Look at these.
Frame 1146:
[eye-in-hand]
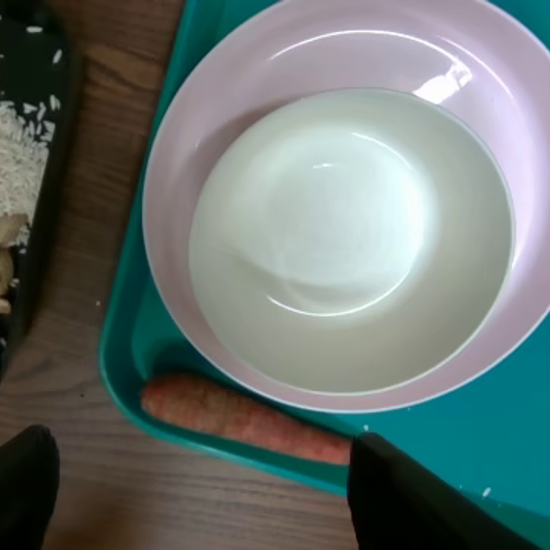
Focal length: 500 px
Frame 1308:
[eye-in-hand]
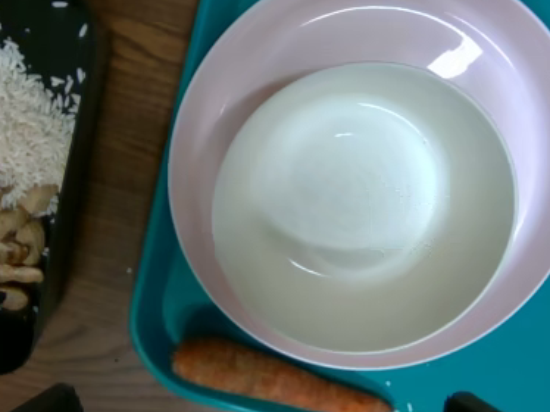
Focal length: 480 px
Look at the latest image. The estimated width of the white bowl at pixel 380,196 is 13 cm.
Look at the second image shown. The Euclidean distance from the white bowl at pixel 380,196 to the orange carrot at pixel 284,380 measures 11 cm.
